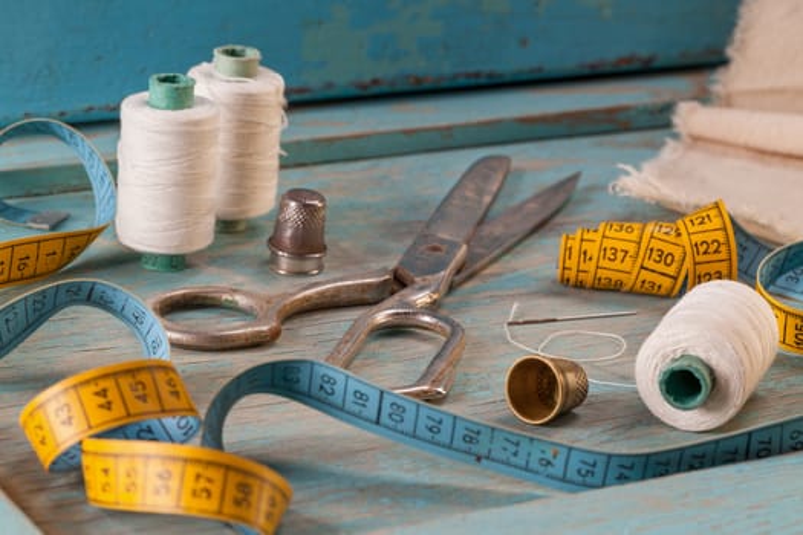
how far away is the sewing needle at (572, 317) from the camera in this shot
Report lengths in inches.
25.7
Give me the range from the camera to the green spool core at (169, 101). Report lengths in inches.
25.3
